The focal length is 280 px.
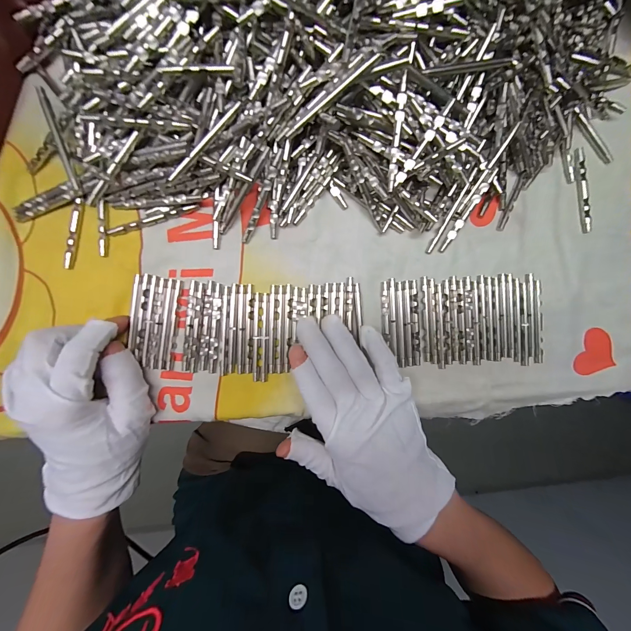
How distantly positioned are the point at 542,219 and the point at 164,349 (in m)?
0.321

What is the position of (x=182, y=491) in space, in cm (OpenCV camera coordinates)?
(-17.9, 23.7, 38.0)

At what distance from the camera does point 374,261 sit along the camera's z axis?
8.86 inches

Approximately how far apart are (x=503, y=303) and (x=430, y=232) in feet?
0.275

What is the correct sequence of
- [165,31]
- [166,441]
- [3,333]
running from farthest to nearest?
[166,441] > [3,333] > [165,31]

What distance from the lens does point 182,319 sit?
0.215 meters

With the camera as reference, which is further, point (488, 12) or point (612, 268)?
point (612, 268)

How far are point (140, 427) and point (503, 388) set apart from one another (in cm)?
28.6

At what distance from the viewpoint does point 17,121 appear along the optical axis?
20.4 centimetres

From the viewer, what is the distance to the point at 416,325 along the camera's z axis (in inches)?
8.92

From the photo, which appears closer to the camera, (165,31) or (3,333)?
(165,31)

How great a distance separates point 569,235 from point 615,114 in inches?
3.86

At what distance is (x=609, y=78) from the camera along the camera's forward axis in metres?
0.227

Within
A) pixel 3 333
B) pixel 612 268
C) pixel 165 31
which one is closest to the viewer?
pixel 165 31

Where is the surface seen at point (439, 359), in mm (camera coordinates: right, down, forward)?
(101, 36, 229)

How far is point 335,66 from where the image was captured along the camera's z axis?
0.563ft

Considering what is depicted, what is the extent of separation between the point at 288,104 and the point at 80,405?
229 millimetres

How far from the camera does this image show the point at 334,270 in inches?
8.72

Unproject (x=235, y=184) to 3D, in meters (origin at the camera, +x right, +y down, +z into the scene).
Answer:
(-0.058, -0.095, 0.203)

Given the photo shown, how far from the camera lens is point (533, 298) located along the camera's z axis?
0.760 ft

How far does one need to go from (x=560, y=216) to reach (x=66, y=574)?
0.470 metres

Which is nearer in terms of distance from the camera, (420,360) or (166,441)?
(420,360)

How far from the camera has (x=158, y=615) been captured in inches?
5.79
